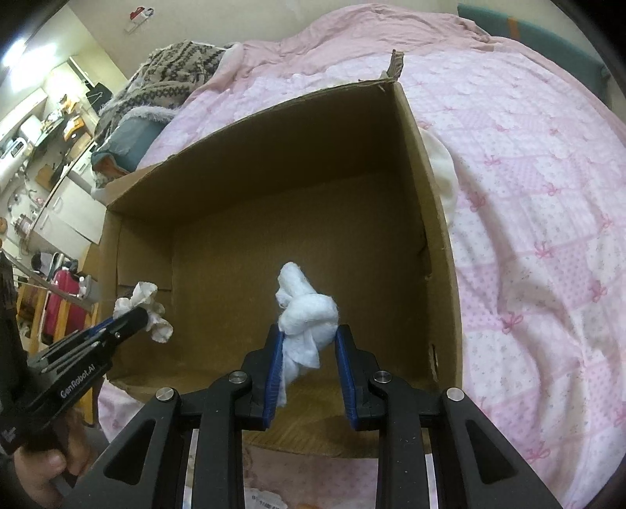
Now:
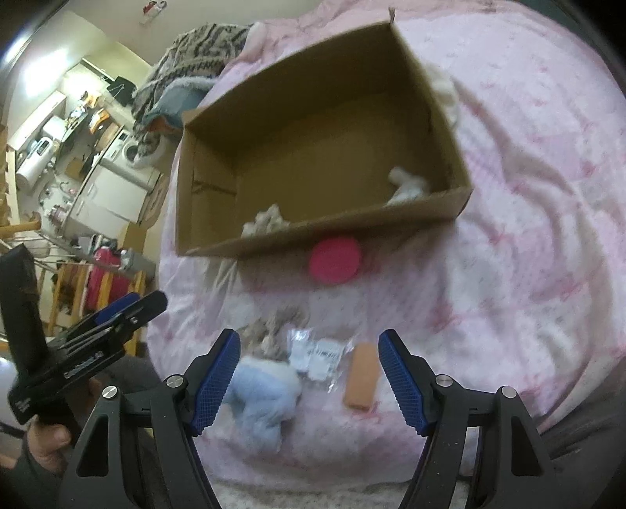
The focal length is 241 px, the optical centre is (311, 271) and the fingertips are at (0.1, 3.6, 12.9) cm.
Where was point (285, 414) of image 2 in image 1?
out of view
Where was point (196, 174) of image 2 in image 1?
[121, 274]
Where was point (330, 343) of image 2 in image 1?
[274, 497]
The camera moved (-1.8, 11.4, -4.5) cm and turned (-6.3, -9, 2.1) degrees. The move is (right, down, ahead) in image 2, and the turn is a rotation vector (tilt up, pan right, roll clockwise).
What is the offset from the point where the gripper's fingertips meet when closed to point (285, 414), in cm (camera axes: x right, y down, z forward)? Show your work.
Match in image 1: out of view, so can't triangulate
Depth ≈ 15.9 cm
Right of the camera ≈ -2.0 cm
Down from the camera ≈ 10.8 cm
From the fingertips = (right, down, depth) - fingertips = (-2.0, 10.8, 15.9) - (0.1, 3.6, 12.9) = (-2.1, 7.2, 3.0) cm
Is that point where the fingertips would close? no
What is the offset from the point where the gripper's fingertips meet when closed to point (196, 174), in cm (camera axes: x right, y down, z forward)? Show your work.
Match in image 1: (121, 274)
Lens distortion: too large to triangulate
Depth ≈ 27.2 cm
Right of the camera ≈ -14.9 cm
Down from the camera ≈ -12.8 cm
From the fingertips = (right, down, depth) - fingertips = (-14.9, -12.8, 27.2) - (0.1, 3.6, 12.9) = (-15.0, -16.4, 14.3) cm
Is that point where the fingertips would close? no
